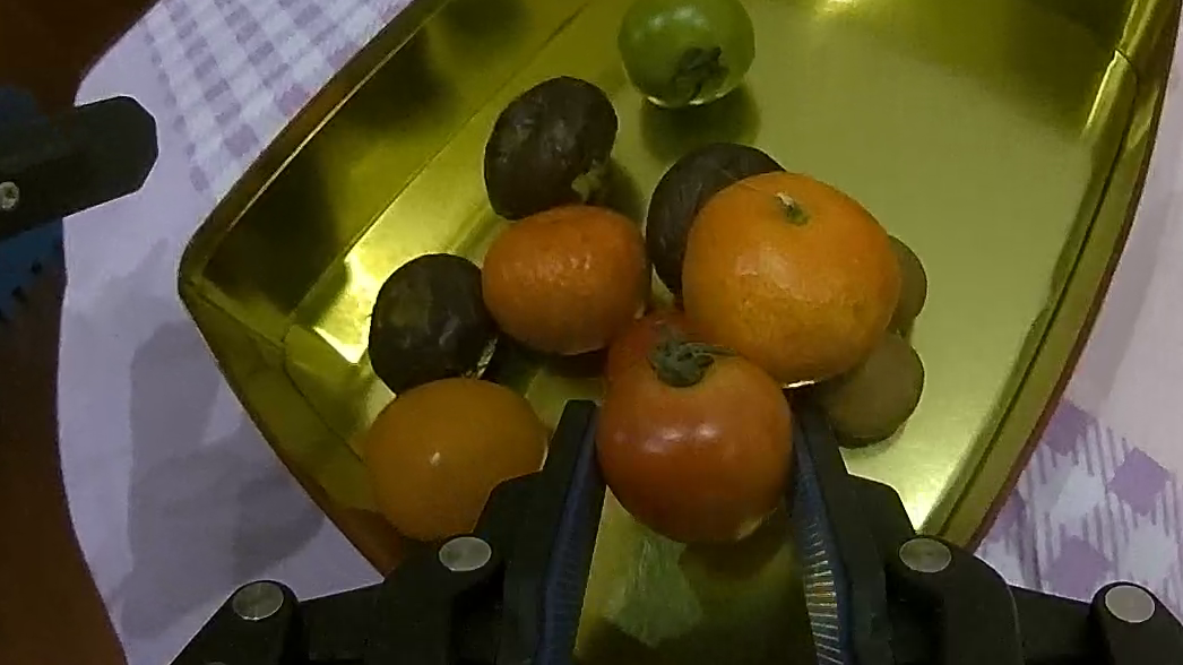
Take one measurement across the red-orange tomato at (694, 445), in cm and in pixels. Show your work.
Real span ≈ 3.0 cm
Opposite edges: (666, 536), (723, 352)
Apparent span = √((723 - 666)² + (536 - 352)²) = 193 px
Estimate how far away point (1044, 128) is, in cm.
18.2
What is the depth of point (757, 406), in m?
0.103
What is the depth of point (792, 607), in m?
0.131
